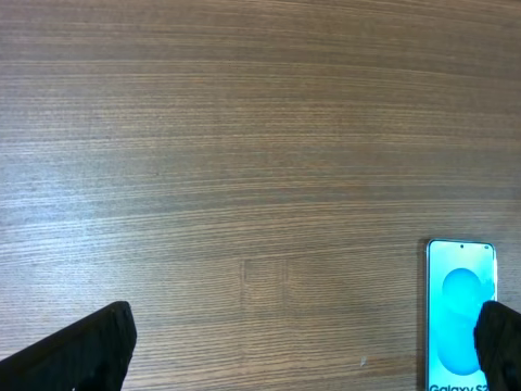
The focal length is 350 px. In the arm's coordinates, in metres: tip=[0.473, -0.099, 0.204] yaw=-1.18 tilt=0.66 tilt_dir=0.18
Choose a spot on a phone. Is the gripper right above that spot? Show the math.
Phone: pixel (462, 264)
Spot straight below the gripper: (265, 280)
Error right in the picture ≈ 0.185 m
Error up in the picture ≈ 0.016 m
Picture right, in the arm's axes = (cos(yaw), sin(yaw)) = (cos(-1.18), sin(-1.18)) = (0.381, -0.925)
Picture up, in the arm's axes = (-sin(yaw), cos(yaw)) = (0.925, 0.381)
Move = error right * picture right + error up * picture up = 0.185 * (0.381, -0.925) + 0.016 * (0.925, 0.381) = (0.085, -0.165) m
New position = tip + move = (0.473, -0.099) + (0.085, -0.165) = (0.558, -0.264) m
Length of the move = sqrt(0.085^2 + (-0.165)^2) = 0.186 m
Lined up (within 0.02 m)? 0.186 >= 0.02, so no
